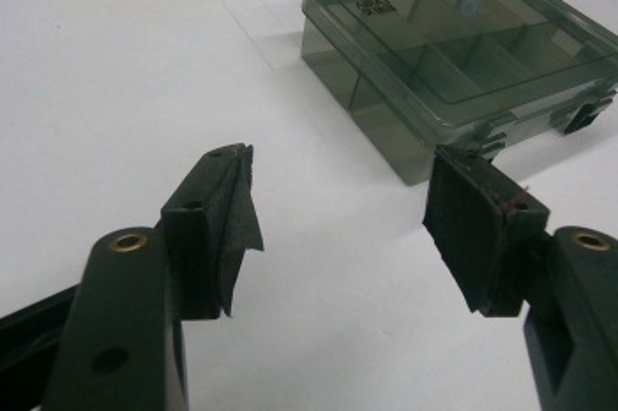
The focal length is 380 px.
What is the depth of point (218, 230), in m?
0.085
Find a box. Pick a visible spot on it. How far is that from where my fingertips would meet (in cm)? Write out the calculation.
Where the fingertips would meet: at (336, 183), depth ~ 10.8 cm
Box: at (442, 96), depth ~ 19.2 cm
Forward = object depth - fingertip depth = 19.2 - 10.8 = 8.4 cm
Right of the fingertips ~ 5.7 cm
Down from the fingertips ~ -4.7 cm
Straight-line distance = sqrt(forward**2 + right**2 + down**2) = sqrt(8.4**2 + 5.7**2 + (-4.7)**2) = 11.2 cm
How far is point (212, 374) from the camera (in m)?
0.140
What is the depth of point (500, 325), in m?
0.175
